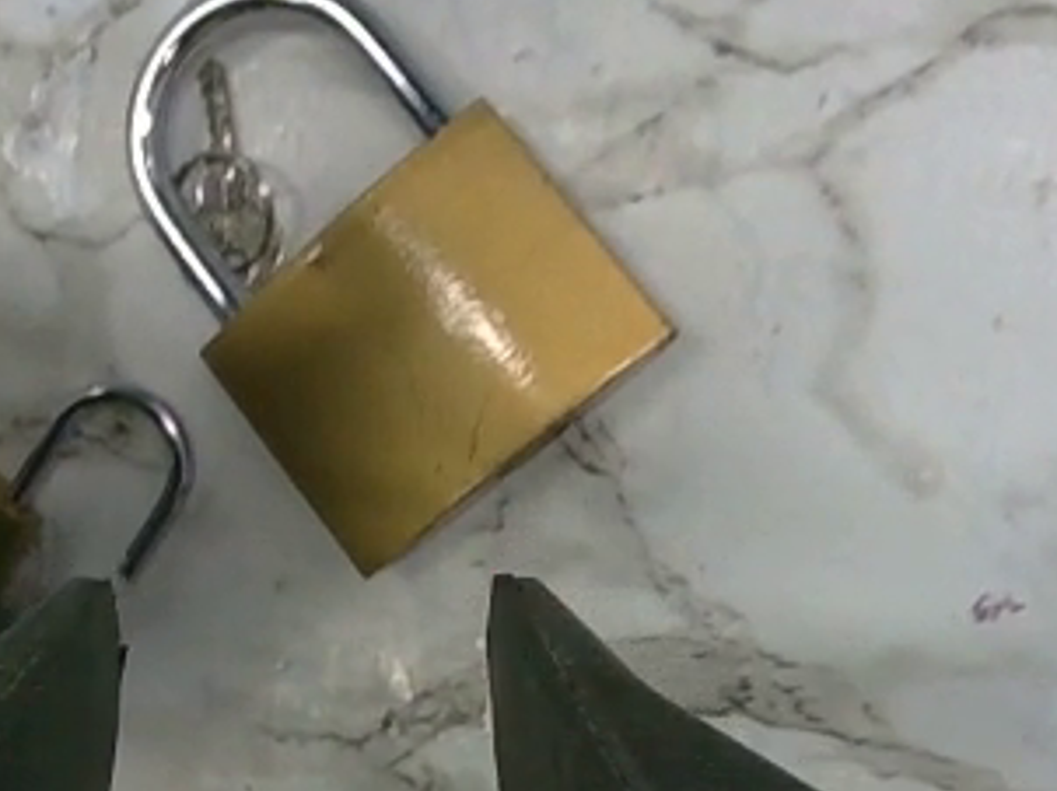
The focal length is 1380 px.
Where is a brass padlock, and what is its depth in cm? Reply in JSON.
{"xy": [456, 320], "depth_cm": 22.2}
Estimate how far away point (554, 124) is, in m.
0.234
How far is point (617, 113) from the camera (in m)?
0.230
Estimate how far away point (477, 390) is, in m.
0.221
